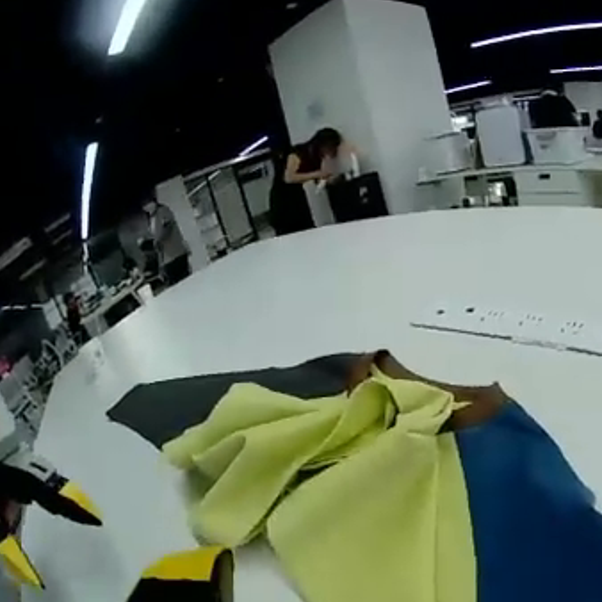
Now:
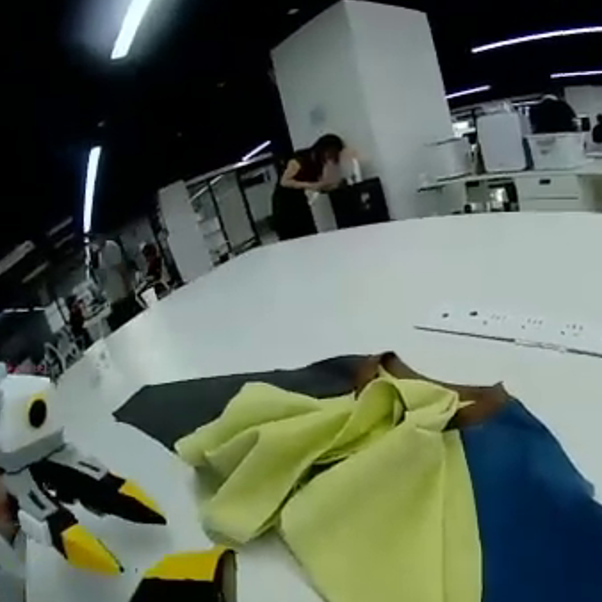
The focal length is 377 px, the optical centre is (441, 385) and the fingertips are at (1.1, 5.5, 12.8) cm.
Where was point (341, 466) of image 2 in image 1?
[330, 471]
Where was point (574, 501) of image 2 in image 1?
[572, 508]
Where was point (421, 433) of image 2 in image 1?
[413, 437]
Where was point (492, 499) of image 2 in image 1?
[488, 504]
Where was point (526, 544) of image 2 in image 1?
[522, 552]
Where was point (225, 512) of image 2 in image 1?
[213, 517]
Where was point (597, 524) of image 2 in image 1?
[597, 532]
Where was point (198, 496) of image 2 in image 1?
[188, 499]
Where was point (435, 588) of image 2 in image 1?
[427, 596]
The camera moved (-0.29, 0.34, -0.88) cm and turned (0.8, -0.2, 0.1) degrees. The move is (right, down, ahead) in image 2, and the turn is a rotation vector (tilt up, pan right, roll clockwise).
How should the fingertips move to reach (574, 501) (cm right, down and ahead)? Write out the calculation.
Match in image 1: (572, 508)
Lens distortion: significant, but it mostly cancels in the depth
Without the rotation = (572, 508) rotated by (-0.8, 0.2, -0.1) degrees = (574, 514)
Parallax in y = 514 - 501 = 13 px
Pixels from centre = 514 - 385 = 129 px
Depth = (focal length × move down - pixels from centre × move ahead) / parallax = (377 × 0.34 - 129 × (-0.88)) / 13 = (128.18 - (-113.52)) / 13 = 241.7 / 13 = 18.6 cm
Right of the camera ≈ 7.1 cm
Down from the camera ≈ 6.2 cm
Offset = (right, down, depth) - fingertips = (7.1, 6.2, 18.6) - (1.1, 5.5, 12.8) = (6.0, 0.7, 5.8) cm
Between the fingers? no
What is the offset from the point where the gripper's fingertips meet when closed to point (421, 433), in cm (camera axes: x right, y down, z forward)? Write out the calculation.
Match in image 1: (413, 437)
Lens distortion: small
Without the rotation = (413, 437) rotated by (-0.8, 0.2, -0.1) degrees = (414, 442)
Parallax in y = 442 - 433 = 9 px, too small to triangulate
Depth ≈ 22.0 cm
Right of the camera = (x - centre x) × depth / focal length = (421 - 441) × 22.0 / 377 = -1.2 cm
Down from the camera = (y - centre y) × depth / focal length = (433 - 385) × 22.0 / 377 = 2.8 cm
Offset = (right, down, depth) - fingertips = (-1.2, 2.8, 22.0) - (1.1, 5.5, 12.8) = (-2.3, -2.7, 9.2) cm
Between the fingers? no
